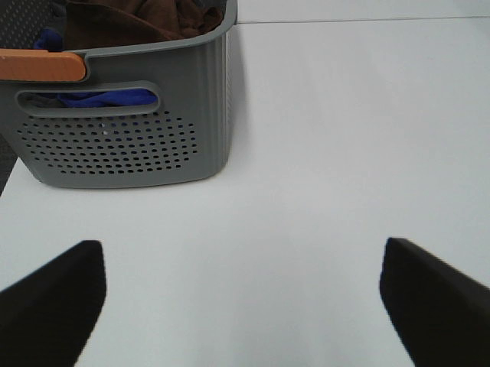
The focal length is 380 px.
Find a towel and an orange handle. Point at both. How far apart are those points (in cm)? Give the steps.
Towel: at (131, 19), depth ≈ 44.7 cm
Orange handle: at (38, 66), depth ≈ 29.0 cm
Difference across the image ≈ 10.0 cm
Depth difference = 44.7 - 29.0 = 15.7 cm
Total distance = sqrt(difference across the image^2 + depth difference^2) = sqrt(10.0^2 + 15.7^2) = 18.6 cm
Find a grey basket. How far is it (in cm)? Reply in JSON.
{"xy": [123, 152], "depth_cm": 38.7}
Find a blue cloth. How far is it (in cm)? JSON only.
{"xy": [99, 98], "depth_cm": 33.0}
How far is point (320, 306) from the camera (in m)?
0.351
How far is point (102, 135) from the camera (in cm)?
36.4
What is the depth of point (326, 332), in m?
0.337
